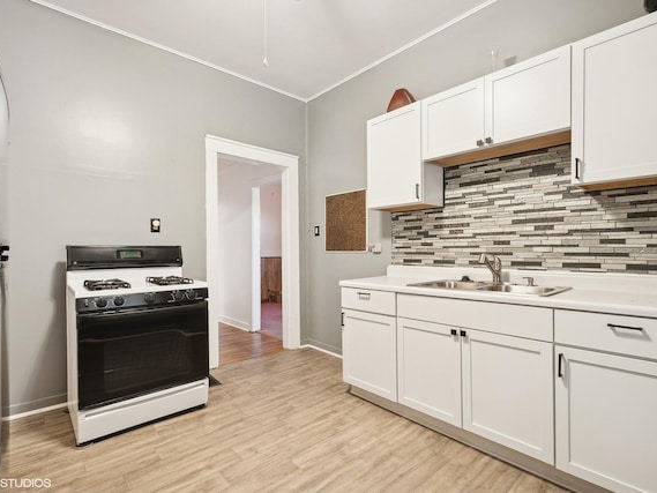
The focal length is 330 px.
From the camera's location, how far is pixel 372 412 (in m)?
2.30

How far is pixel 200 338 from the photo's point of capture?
2.30 metres

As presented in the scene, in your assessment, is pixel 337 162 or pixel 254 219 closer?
pixel 337 162

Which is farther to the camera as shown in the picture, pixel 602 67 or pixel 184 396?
pixel 184 396

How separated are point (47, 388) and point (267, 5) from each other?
10.2 feet

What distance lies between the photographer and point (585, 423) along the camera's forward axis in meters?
1.45

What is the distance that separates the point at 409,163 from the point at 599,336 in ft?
5.07

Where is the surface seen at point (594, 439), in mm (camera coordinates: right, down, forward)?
(1138, 827, 1435)

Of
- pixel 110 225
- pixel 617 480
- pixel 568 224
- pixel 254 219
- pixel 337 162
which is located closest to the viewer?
pixel 617 480

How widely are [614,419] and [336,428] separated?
1.40 meters

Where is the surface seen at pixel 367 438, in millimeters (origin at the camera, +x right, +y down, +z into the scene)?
(232, 1142, 1981)

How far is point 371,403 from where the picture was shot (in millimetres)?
2439

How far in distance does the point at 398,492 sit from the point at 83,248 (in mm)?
2487

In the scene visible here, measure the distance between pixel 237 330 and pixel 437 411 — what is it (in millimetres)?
3246

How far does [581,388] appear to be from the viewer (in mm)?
1463

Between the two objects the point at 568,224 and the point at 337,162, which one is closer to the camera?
the point at 568,224

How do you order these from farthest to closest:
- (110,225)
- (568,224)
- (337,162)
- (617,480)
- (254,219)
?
(254,219)
(337,162)
(110,225)
(568,224)
(617,480)

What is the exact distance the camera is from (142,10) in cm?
239

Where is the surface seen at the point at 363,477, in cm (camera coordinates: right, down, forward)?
(17, 114, 164)

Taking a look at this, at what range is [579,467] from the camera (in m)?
1.47

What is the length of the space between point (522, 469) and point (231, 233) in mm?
4208

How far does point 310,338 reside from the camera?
383 centimetres

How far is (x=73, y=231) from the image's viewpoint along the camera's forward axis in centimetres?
240
